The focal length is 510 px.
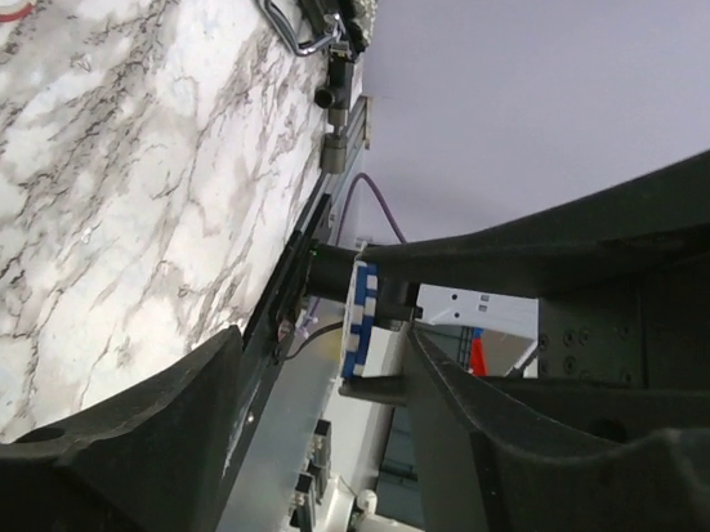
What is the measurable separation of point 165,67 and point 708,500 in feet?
0.863

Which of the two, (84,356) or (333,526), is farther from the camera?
(333,526)

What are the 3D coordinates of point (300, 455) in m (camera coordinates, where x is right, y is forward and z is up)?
(-0.094, 0.859, -0.327)

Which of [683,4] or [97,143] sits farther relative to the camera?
[683,4]

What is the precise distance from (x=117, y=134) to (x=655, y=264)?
211mm

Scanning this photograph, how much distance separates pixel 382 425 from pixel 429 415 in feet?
8.270

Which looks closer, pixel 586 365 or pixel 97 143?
pixel 586 365

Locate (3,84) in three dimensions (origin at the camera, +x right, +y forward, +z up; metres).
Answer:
(-0.111, 0.157, 0.057)

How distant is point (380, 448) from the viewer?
242.1cm

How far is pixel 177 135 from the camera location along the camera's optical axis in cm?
26.5

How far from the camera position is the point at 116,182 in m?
0.223

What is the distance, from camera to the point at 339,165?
0.573m

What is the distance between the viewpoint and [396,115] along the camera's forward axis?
0.769m

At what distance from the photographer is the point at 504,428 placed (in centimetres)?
7.7

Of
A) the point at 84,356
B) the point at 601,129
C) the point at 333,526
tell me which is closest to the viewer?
the point at 84,356

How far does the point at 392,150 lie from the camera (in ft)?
2.673

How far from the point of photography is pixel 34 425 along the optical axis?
0.660 ft

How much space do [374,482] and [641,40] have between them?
216.5 centimetres

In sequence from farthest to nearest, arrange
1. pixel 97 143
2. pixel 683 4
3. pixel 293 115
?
pixel 683 4, pixel 293 115, pixel 97 143

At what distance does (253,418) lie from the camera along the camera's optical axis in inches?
4.78

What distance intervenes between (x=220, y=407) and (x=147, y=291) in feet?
0.646

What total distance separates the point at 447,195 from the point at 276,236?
17.70 inches

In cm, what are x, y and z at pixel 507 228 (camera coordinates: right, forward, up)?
(4.7, 15.7, 1.1)
